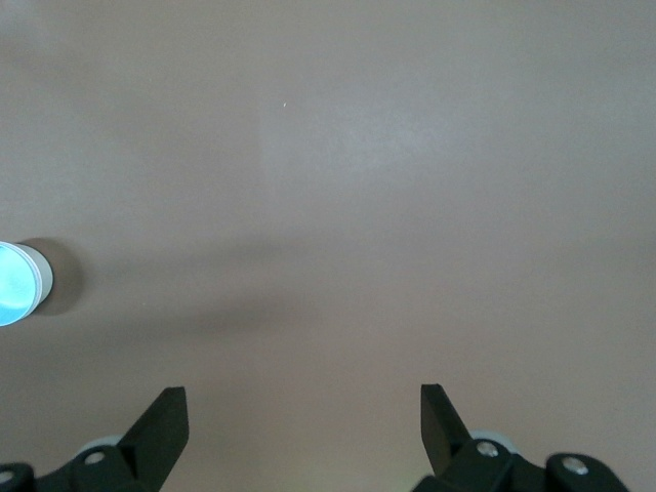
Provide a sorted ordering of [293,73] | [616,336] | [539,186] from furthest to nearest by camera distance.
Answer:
1. [616,336]
2. [539,186]
3. [293,73]

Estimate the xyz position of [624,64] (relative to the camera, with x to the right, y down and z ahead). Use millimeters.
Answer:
(439, -274, 587)

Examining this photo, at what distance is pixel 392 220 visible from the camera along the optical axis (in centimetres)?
61.0

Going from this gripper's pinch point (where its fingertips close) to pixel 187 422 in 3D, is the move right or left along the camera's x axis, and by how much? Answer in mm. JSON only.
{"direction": "left", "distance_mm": 46}

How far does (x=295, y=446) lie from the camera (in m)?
0.66

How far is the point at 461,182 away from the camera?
0.61 meters

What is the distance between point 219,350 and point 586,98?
686 millimetres

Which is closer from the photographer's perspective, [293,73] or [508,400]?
[293,73]

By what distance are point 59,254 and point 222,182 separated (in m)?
0.28

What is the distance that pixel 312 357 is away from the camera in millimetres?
639

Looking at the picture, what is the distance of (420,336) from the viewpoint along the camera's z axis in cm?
64.0

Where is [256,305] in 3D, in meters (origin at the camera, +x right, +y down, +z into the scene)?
(-0.116, 0.092, 0.623)

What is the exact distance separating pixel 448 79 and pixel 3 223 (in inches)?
27.49

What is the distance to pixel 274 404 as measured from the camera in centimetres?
64.9

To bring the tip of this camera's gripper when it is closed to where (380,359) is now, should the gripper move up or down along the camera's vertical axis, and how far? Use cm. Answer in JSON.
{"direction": "down", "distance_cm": 12.1}

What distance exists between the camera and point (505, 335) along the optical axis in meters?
0.65

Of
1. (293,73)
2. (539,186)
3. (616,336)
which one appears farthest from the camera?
(616,336)

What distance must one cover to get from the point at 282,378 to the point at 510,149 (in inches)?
20.00

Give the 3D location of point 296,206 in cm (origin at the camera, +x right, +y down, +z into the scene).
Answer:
(-5.1, -6.2, 60.2)

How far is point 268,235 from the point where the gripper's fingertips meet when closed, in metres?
0.46

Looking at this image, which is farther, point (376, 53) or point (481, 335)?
point (481, 335)

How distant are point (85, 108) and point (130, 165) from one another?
0.331 ft

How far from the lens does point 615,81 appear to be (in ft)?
1.94

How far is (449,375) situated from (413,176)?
0.33 meters

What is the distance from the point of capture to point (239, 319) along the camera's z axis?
0.63 m

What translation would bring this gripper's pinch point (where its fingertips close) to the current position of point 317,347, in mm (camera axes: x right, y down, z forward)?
(-11, 101, 473)

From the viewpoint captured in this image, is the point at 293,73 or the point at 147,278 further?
the point at 147,278
